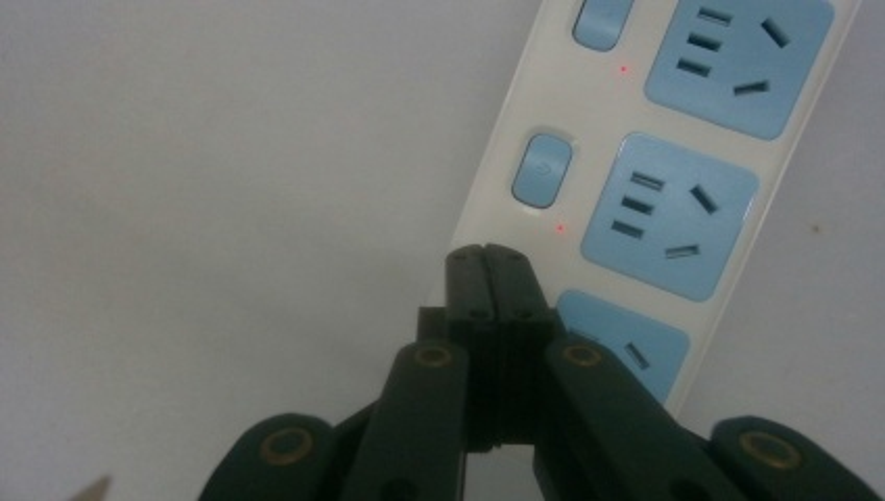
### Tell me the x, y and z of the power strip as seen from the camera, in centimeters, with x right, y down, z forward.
(5.5, -4.0, 11.1)

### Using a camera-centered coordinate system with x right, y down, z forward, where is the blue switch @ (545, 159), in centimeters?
(2.7, -2.4, 11.6)

